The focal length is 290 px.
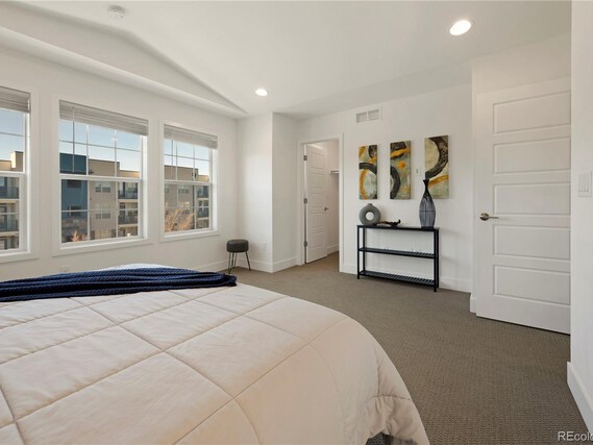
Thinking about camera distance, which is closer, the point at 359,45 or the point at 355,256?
the point at 359,45

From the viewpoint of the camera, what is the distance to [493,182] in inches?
108

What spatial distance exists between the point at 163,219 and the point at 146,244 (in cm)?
40

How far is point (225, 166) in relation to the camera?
187 inches

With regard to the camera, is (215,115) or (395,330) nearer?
(395,330)

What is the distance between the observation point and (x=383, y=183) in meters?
4.16

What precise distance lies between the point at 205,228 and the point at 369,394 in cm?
396

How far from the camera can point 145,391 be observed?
0.71 m

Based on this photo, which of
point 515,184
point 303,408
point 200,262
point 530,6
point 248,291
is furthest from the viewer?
point 200,262

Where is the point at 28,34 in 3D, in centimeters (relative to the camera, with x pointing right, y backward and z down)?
(-232, -247, -162)

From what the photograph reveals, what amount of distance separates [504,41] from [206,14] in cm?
270

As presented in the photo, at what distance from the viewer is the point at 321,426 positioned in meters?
0.84

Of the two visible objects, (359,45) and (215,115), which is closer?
(359,45)

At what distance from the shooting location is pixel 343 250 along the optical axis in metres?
4.56

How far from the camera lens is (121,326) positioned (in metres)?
1.09

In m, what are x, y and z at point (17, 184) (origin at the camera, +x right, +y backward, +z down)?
(-2.72, -2.78, -0.37)

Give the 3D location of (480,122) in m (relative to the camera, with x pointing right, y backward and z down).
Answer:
(1.76, -2.81, -0.96)

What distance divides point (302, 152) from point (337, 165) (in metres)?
1.37

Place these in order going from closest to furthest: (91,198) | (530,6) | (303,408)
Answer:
(303,408) → (530,6) → (91,198)

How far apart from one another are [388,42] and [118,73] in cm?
286

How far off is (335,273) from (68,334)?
375cm

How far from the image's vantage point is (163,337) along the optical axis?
39.0 inches

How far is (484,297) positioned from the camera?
2.80 m
